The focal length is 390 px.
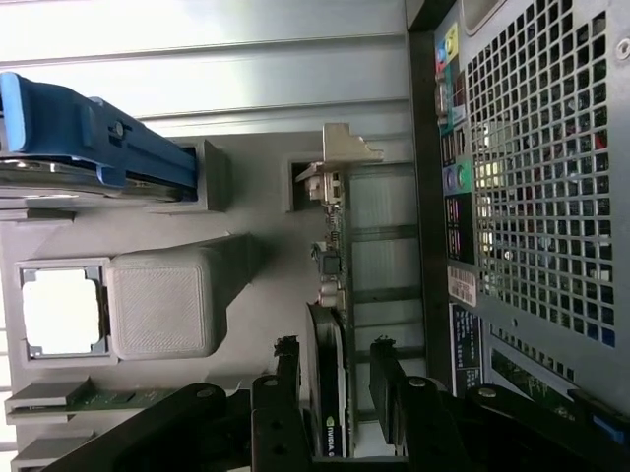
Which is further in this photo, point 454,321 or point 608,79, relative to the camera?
point 454,321

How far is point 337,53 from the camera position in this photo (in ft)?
0.783

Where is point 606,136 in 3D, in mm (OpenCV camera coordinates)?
(79, -28, 103)

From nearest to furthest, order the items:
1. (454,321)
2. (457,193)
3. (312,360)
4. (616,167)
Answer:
1. (616,167)
2. (312,360)
3. (457,193)
4. (454,321)

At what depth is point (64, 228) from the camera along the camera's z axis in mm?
237

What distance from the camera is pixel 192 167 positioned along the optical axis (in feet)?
0.636

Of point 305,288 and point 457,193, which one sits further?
point 305,288

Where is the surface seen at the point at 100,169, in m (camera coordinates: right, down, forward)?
(-0.060, -0.020, 0.109)

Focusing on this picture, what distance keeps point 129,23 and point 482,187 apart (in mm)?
230

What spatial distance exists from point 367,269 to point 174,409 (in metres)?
0.171

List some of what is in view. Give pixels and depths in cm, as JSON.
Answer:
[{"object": "gpu", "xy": [331, 393], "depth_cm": 17.0}]

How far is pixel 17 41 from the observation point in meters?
0.238

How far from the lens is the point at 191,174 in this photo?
0.193 m

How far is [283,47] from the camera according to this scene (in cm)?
23.8

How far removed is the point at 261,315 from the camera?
24.4cm

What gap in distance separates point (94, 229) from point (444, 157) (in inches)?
8.48

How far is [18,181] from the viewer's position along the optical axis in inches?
3.92

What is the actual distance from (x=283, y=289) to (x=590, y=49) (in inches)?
7.35
